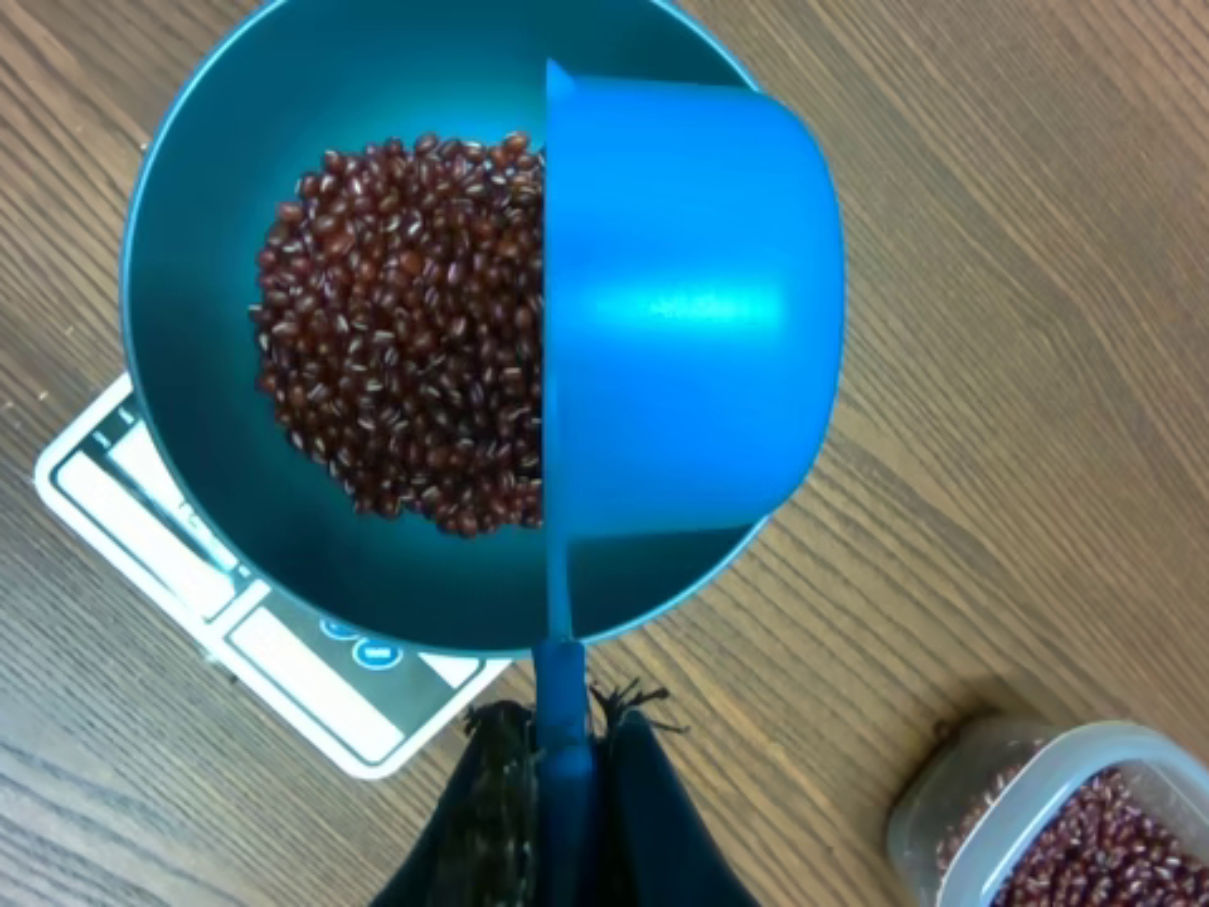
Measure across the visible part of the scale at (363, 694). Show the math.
True span ≈ 15.4 cm
Opposite edges: (56, 439), (441, 727)
Span in the image = √((441 - 56)² + (727 - 439)²) = 481 px
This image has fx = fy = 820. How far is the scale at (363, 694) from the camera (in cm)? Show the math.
Depth = focal length × true span / span in the image = 820 × 15.4 / 481 = 26.3 cm
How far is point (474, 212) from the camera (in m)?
0.240
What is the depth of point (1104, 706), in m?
0.355
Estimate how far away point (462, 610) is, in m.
0.213
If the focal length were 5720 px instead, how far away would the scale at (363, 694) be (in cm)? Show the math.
Depth = focal length × true span / span in the image = 5720 × 15.4 / 481 = 183.1 cm
